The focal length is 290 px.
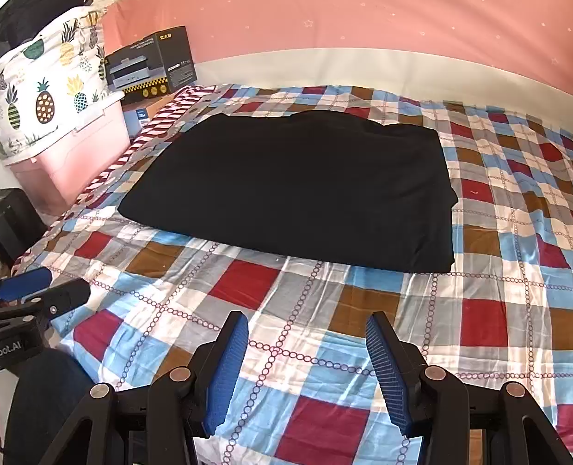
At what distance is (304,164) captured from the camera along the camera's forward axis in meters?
0.412

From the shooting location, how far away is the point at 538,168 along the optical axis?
0.510 meters

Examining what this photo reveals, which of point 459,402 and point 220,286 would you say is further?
point 220,286

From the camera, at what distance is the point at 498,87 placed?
2.098 ft

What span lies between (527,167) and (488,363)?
0.565 metres

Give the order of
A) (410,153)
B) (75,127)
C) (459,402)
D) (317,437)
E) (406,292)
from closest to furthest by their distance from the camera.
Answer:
(459,402)
(317,437)
(406,292)
(410,153)
(75,127)

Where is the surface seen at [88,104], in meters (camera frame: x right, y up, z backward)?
(-0.629, 0.410, -0.675)

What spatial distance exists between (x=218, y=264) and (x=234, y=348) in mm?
307

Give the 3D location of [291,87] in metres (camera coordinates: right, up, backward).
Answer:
(0.011, 0.490, -0.882)

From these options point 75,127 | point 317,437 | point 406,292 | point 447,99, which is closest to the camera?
point 317,437

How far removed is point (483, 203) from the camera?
0.436m

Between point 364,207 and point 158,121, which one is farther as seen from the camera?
point 158,121

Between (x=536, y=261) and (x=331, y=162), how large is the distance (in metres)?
0.366

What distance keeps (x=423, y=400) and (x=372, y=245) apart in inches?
10.97

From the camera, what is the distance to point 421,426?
58mm

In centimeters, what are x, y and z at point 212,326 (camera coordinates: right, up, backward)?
(-8.9, -11.1, -31.9)

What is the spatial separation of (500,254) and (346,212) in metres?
0.259

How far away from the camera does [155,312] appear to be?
0.337 m

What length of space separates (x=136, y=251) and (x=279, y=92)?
27.23 inches

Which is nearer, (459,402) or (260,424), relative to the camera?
(459,402)

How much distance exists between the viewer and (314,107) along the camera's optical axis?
30.10 inches

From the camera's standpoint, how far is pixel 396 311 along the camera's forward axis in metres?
0.315

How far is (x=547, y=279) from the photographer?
293 mm
